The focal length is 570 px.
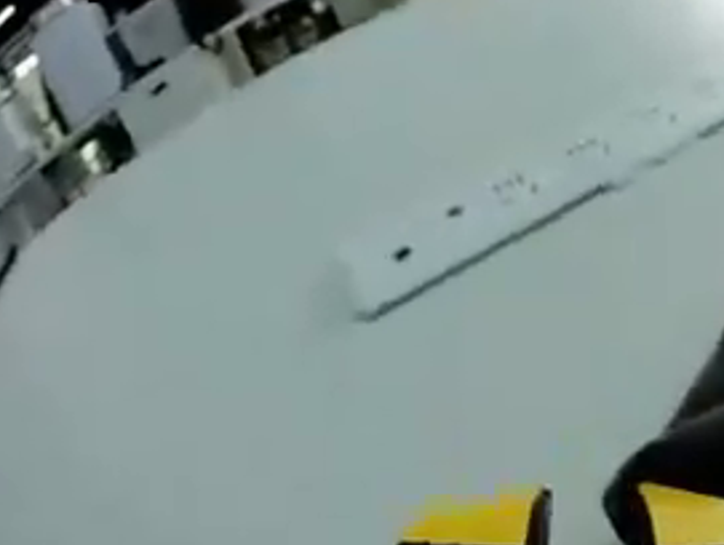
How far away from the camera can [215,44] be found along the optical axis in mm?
1990

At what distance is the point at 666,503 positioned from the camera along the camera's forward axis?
0.091m

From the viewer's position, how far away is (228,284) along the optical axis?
35.2 centimetres

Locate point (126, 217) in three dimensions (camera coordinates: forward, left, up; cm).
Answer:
(59.5, 26.9, 5.5)

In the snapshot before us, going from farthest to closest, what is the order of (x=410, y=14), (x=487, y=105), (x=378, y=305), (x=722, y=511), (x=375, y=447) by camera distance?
(x=410, y=14), (x=487, y=105), (x=378, y=305), (x=375, y=447), (x=722, y=511)

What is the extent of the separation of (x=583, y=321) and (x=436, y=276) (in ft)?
0.251

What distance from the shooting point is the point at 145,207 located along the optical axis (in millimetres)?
583

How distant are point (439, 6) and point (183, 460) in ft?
1.963

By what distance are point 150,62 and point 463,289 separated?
6.991 feet

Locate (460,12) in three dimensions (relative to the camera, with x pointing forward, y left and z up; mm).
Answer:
(587, -94, 291)

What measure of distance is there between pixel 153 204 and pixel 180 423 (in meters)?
0.359

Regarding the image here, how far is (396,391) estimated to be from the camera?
21.5 cm

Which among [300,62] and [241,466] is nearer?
[241,466]

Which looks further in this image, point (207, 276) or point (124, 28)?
point (124, 28)

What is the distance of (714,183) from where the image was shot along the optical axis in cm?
20.7

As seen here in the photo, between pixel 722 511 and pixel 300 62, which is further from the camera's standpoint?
pixel 300 62

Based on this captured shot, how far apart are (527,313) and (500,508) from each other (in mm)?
118

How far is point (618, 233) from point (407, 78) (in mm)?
311

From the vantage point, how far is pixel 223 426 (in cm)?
25.4

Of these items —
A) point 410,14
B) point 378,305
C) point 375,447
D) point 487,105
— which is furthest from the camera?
point 410,14

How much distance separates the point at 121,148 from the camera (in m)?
2.194

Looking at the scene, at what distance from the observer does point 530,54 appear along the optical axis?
403 millimetres

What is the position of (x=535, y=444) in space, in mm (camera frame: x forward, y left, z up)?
(166, -52, -54)
